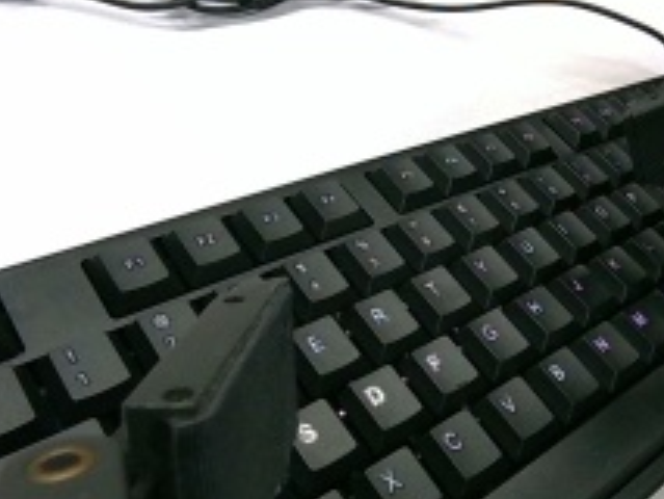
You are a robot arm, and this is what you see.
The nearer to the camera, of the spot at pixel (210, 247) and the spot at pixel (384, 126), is the spot at pixel (210, 247).
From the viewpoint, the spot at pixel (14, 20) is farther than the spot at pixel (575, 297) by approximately 8.2cm.
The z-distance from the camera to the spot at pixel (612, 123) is 25.8cm.
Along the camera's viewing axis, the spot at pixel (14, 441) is 14.1cm out.
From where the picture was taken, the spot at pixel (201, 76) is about 26.8cm away.
